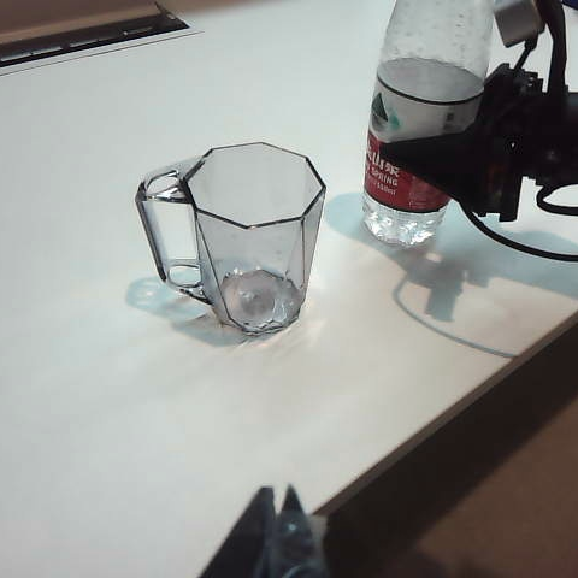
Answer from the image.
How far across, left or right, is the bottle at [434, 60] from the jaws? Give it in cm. 6.9 centimetres to the right, approximately.
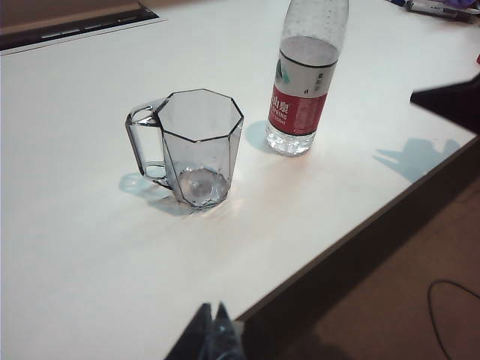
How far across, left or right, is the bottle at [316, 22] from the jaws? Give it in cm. 7.2 centimetres to the right, approximately.
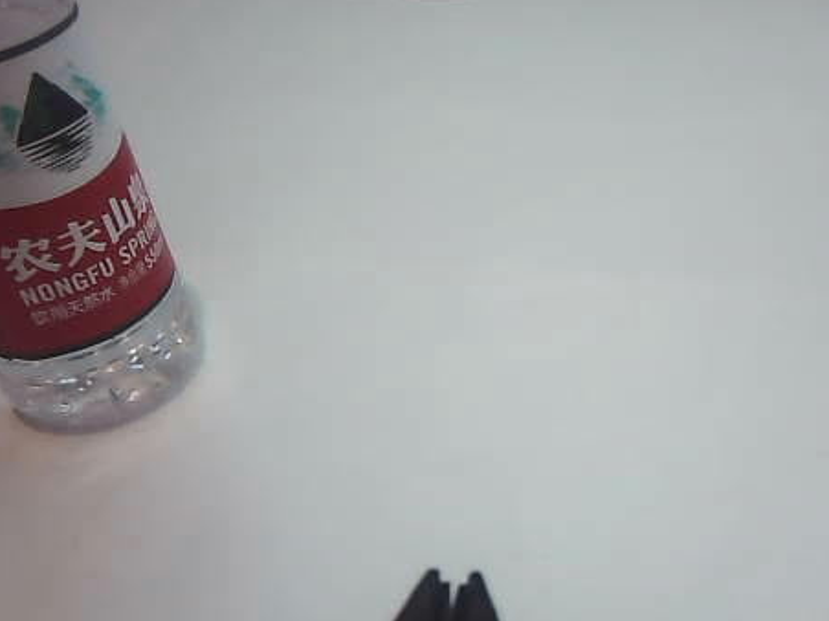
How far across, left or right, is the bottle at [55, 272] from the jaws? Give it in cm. 12.9 centimetres to the left, approximately.
